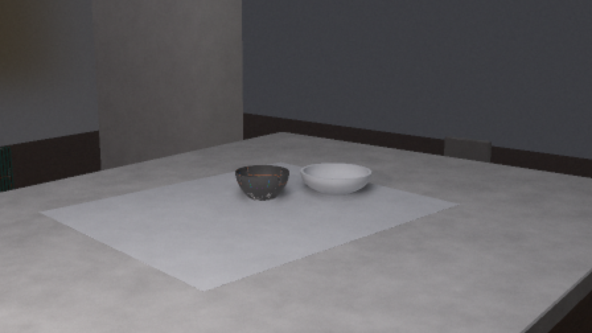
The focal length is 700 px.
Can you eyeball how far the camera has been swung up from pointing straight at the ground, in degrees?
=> 77
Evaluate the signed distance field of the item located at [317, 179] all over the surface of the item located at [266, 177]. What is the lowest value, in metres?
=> 0.027
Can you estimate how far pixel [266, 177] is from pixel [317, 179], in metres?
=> 0.090
